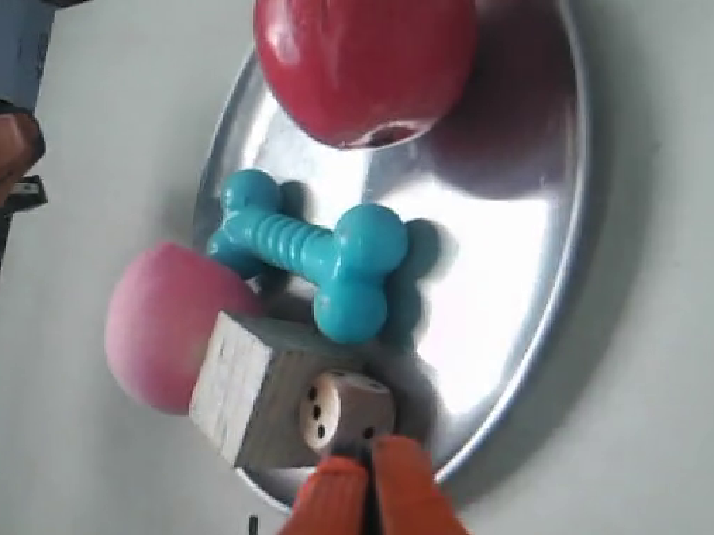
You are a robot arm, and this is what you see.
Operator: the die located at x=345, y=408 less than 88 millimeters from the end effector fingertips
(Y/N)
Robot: N.
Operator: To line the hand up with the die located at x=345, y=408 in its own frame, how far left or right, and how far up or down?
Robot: 9 millimeters to the left and 56 millimeters down.
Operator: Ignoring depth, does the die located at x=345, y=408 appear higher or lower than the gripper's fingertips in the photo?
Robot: Higher.
